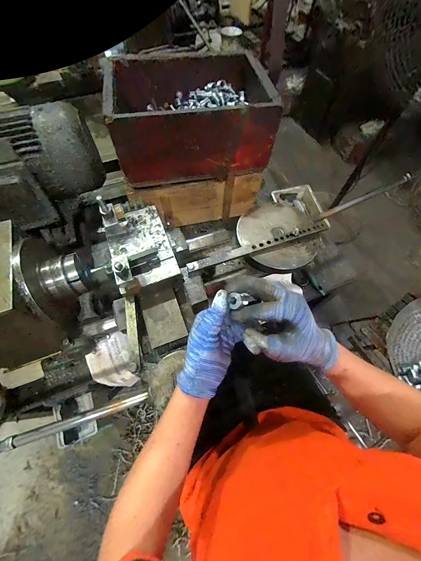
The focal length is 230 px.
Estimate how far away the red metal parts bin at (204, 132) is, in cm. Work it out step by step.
Endpoints: (102, 112), (282, 112)
Physical span ~ 41.6 cm
Span in the image = 282 - 102 = 180 px
Depth = focal length * physical span / span in the image = 230 * 41.6 / 180 = 53.2 cm
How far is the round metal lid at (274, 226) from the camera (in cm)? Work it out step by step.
Endpoints: (236, 227), (328, 227)
Physical span ~ 21.4 cm
Span in the image = 328 - 236 = 92 px
Depth = focal length * physical span / span in the image = 230 * 21.4 / 92 = 53.5 cm
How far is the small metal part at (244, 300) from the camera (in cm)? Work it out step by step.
Endpoints: (229, 308), (259, 299)
Physical span ~ 4.0 cm
Span in the image = sqrt((259 - 229)**2 + (308 - 299)**2) = 31 px
Depth = focal length * physical span / span in the image = 230 * 4.0 / 31 = 29.7 cm
